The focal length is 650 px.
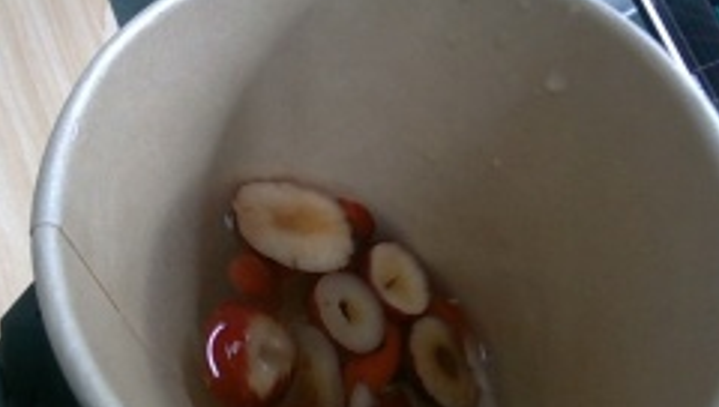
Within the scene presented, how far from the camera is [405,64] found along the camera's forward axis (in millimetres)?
107

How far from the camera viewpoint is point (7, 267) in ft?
1.21

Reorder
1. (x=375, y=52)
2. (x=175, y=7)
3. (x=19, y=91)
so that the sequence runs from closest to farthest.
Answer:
(x=175, y=7) < (x=375, y=52) < (x=19, y=91)

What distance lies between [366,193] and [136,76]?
0.200 feet

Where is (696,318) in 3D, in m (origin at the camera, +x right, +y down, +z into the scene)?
(0.038, 0.013, 0.077)

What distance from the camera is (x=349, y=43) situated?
103mm

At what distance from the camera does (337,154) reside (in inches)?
4.91

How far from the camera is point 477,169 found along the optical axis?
0.12 meters

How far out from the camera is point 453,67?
104 mm

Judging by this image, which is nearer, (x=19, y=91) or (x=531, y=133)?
(x=531, y=133)

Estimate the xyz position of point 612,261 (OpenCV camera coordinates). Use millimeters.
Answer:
(34, 8, 93)

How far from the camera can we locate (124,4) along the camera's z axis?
1458 millimetres

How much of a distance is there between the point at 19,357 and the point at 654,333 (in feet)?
0.25

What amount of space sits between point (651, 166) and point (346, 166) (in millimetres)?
57

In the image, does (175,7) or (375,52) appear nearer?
(175,7)

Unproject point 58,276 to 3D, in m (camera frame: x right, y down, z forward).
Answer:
(-0.030, 0.007, 0.063)

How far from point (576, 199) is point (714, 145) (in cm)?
2.2

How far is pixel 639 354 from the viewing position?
8.4 centimetres

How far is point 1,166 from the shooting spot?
392mm

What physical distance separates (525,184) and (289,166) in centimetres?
4.3

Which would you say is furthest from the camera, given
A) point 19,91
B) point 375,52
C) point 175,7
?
point 19,91

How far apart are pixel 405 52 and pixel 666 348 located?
5.6cm
